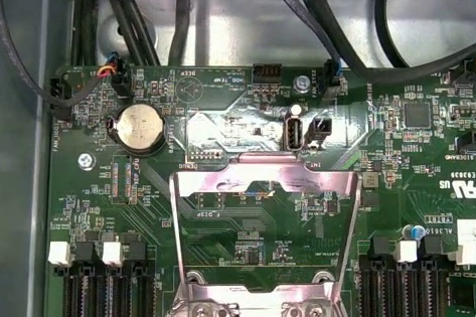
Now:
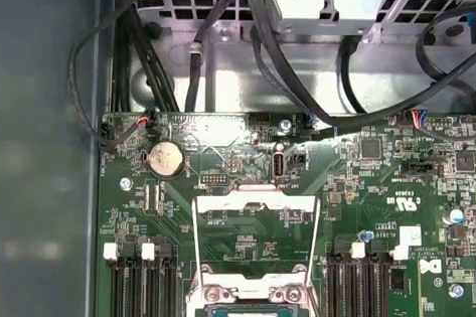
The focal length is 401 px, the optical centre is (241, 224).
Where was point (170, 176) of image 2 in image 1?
[146, 151]
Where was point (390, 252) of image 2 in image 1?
[450, 253]
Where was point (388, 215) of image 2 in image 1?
[442, 205]
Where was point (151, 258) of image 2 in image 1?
[116, 262]
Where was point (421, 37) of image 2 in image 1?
out of view
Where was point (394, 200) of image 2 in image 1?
[450, 184]
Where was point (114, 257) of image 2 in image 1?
[64, 261]
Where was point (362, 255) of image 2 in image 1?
[413, 258]
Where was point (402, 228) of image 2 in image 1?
[460, 222]
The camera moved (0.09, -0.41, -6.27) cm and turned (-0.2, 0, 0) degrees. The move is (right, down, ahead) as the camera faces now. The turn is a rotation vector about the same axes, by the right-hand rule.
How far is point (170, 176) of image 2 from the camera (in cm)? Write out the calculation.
Match in image 1: (146, 151)
Lens distortion: small
With the camera's turn undone = (146, 151) rotated by (0.2, 0, 0) degrees = (146, 150)
Disparity in y = 150 - 176 = -26 px
Pixels from centre = 150 - 224 = -74 px
Depth = (focal length × move down - pixels from centre × move ahead) / disparity = (401 × (-0.41) - (-74) × (-6.27)) / (-26) = (-164.41 - 463.98) / (-26) = -628.39 / (-26) = 24.2 cm
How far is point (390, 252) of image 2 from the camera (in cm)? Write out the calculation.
Match in image 1: (450, 253)
Lens distortion: small
With the camera's turn undone = (450, 253) rotated by (0.2, 0, 0) degrees = (450, 252)
Disparity in x = 450 - 390 = 60 px
Pixels from centre = 450 - 241 = 209 px
Depth = (focal length × move right - pixels from centre × move ahead) / disparity = (401 × 0.09 - 209 × (-6.27)) / 60 = (36.09 - (-1310.43)) / 60 = 1346.52 / 60 = 22.4 cm
